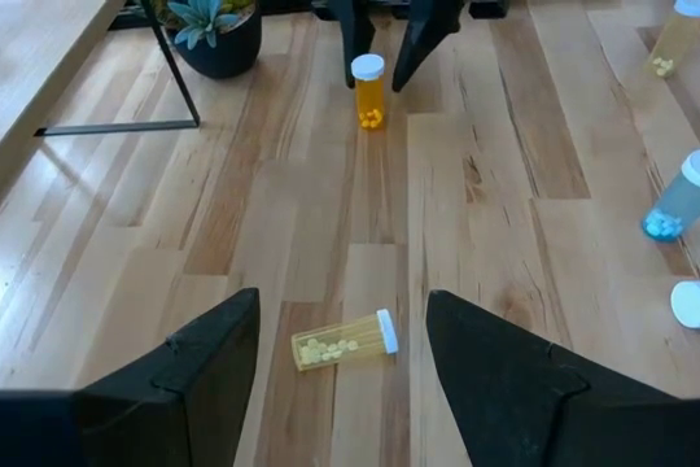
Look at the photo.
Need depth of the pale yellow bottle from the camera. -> It's roughly 10.7 in from the lens.
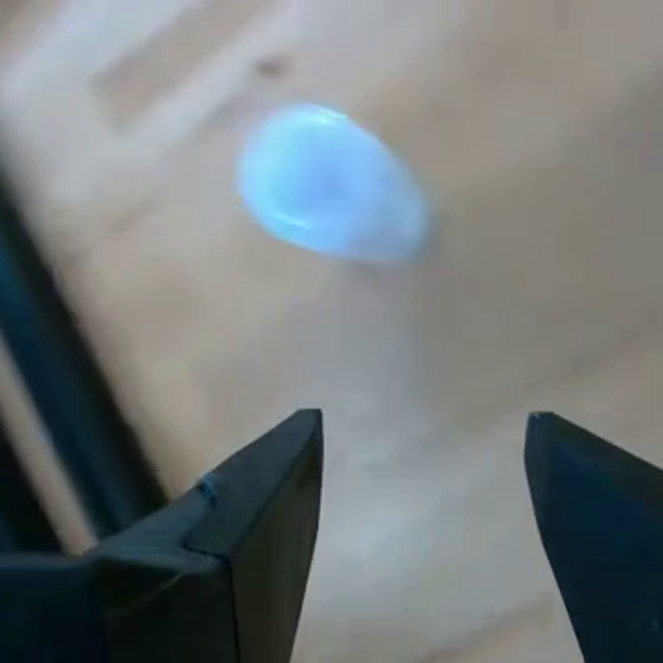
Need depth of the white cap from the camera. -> It's roughly 7.9 in from the lens.
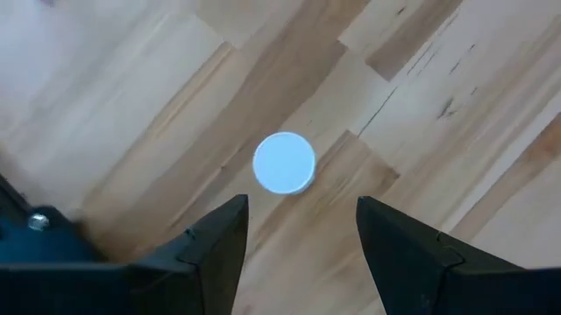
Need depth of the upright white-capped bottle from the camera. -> It's roughly 4.8 in from the lens.
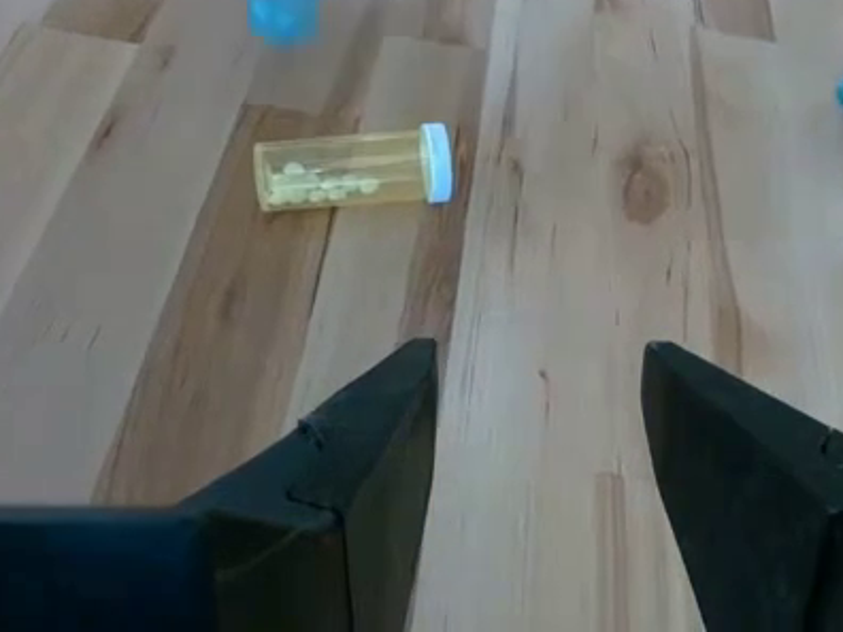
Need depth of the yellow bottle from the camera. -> It's roughly 9.5 in from the lens.
